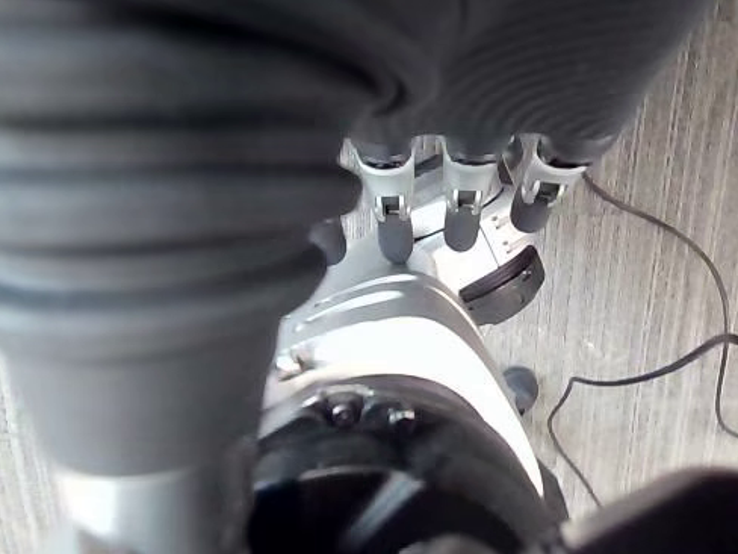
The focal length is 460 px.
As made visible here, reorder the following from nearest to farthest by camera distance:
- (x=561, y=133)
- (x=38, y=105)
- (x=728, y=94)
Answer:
(x=38, y=105)
(x=561, y=133)
(x=728, y=94)

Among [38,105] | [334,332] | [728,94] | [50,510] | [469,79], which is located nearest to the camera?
[38,105]

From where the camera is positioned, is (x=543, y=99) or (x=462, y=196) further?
(x=462, y=196)

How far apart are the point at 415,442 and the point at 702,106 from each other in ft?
2.016

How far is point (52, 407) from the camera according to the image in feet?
0.181

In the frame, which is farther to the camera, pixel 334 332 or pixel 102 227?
pixel 334 332

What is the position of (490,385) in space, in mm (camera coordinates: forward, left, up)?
(160, -43, -39)

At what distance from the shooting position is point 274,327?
62 mm

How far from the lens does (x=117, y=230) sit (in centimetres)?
4.8

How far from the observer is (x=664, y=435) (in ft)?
2.117

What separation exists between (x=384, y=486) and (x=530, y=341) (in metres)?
0.592

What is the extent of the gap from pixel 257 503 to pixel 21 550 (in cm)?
103.3

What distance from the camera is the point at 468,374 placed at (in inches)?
6.08

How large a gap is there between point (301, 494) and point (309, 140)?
64 mm

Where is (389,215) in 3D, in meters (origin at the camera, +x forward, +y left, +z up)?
(0.212, -0.010, 0.028)

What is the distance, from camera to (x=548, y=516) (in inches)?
4.23

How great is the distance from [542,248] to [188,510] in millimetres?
587

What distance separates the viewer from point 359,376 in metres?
0.133

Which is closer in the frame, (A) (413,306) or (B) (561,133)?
(B) (561,133)

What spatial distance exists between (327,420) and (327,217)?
0.195 feet

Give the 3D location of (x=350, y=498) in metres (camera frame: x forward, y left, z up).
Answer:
(0.084, 0.003, -0.041)

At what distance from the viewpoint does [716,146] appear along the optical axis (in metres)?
0.524

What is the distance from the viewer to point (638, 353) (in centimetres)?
61.3
